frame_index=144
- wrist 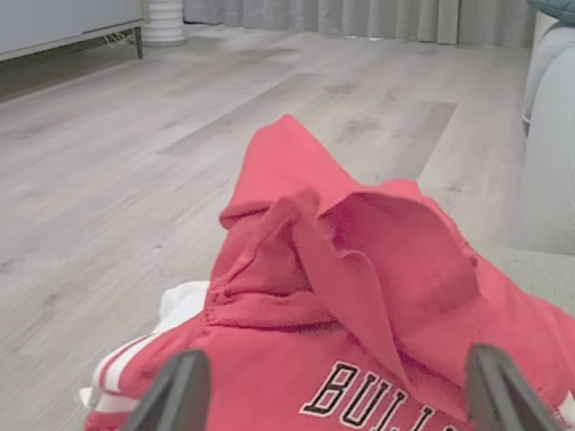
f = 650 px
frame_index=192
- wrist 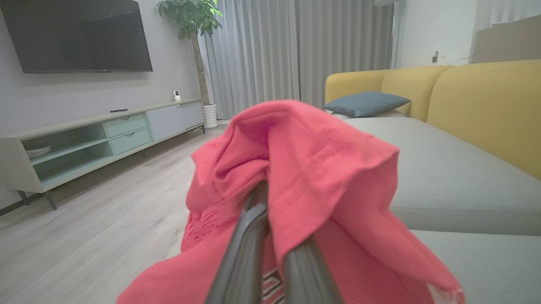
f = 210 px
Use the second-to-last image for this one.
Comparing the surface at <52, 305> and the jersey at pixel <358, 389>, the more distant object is the surface at <52, 305>.
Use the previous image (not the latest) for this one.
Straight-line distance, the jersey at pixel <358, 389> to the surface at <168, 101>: 2.29 m.
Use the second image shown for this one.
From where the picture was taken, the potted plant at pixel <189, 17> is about 2.73 m away.
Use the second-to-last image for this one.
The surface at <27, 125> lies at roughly 2.15 m from the camera.
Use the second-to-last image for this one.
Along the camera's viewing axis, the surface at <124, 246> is 1.34 m out.
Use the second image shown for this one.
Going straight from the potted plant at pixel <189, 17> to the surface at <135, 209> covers 2.71 m.
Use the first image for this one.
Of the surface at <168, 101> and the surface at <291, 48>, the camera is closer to the surface at <168, 101>.
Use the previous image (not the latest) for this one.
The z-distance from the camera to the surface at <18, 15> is 2.40 m.
